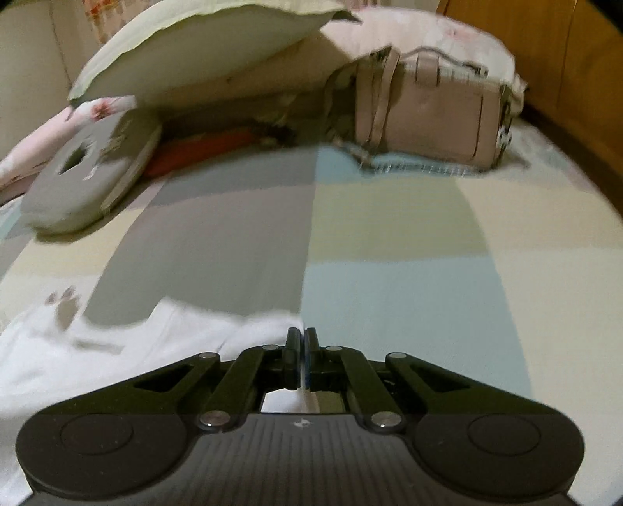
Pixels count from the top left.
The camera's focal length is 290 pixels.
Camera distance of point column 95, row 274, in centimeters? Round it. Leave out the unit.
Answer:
29
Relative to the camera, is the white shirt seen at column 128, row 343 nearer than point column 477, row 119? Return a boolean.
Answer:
true
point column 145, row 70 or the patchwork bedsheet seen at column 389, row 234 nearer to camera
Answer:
patchwork bedsheet seen at column 389, row 234
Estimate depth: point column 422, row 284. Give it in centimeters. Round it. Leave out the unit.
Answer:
21
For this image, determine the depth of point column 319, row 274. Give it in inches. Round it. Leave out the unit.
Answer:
9
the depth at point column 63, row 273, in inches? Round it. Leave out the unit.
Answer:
12
